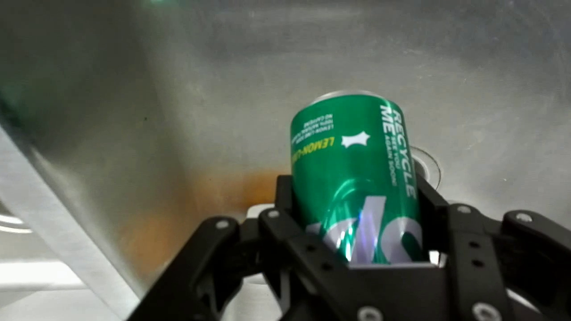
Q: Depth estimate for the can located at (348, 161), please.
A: 0.132 m.
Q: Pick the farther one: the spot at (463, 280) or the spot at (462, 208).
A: The spot at (462, 208).
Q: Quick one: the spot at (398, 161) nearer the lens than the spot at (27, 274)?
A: Yes.
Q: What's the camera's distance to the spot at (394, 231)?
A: 0.122 m.
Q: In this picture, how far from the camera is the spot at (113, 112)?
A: 0.153 m.
